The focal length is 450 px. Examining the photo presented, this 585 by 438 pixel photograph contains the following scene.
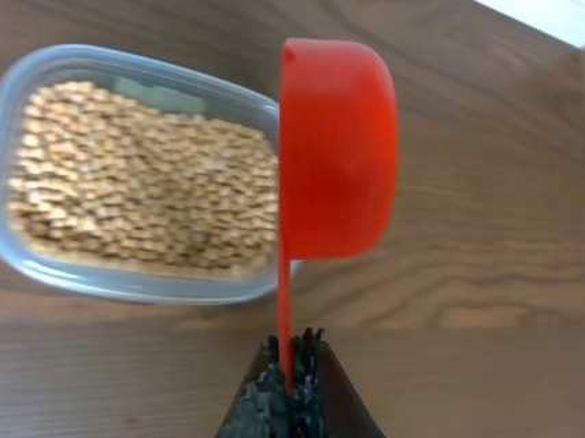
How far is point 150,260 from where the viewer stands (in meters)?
0.234

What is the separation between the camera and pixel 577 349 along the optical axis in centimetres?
46.6

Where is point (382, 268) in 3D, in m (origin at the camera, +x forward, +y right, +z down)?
(0.365, 0.074, 0.041)

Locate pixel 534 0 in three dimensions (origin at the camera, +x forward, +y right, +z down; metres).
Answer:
(0.504, 0.272, -0.246)

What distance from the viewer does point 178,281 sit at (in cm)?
21.2

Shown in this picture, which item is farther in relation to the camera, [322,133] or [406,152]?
[406,152]

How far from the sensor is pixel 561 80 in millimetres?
555

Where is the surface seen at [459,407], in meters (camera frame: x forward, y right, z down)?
(0.376, 0.141, 0.159)

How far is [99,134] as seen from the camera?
0.225 metres

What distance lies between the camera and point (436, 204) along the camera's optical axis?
1.339 ft

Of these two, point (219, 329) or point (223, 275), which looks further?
point (219, 329)

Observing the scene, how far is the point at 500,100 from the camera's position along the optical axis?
488mm

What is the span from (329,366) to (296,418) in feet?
0.039

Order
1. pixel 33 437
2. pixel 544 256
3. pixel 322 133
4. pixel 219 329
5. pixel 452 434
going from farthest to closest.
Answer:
pixel 544 256
pixel 452 434
pixel 219 329
pixel 33 437
pixel 322 133

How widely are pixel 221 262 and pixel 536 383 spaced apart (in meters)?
0.351

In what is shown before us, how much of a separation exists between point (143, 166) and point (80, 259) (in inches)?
2.37

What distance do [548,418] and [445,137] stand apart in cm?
28.6

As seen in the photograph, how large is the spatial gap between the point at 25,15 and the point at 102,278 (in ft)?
0.612

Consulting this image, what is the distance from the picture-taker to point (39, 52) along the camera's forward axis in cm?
19.9

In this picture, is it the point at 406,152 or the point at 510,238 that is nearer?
the point at 406,152

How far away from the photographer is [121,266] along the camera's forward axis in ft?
0.717

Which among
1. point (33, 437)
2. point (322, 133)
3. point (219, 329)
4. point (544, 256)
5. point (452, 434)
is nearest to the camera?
point (322, 133)

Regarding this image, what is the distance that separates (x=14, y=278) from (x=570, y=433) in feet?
1.644
